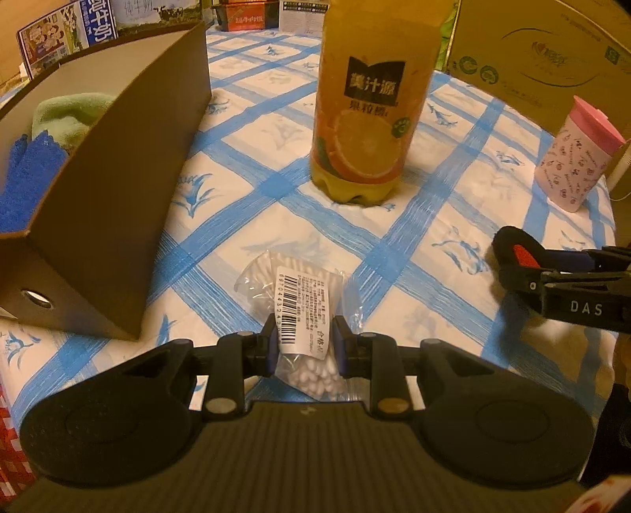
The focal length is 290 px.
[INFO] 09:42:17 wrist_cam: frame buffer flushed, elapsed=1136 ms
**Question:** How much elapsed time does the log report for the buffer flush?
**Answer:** 1136 ms

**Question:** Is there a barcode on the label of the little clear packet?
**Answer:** Yes, there is.

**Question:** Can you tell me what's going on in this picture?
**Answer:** A black gripper is reaching for a small clear bag of white swabs on a patterned tablecloth, with a bottle of orange drink, an open box holding cloths and a pink-topped container around it.

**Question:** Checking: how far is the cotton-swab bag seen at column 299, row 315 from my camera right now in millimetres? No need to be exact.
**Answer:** 138 millimetres.

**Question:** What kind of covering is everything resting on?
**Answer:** A blue and white patterned tablecloth

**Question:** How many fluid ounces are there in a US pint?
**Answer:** There are 16 US fluid ounces in a US pint.

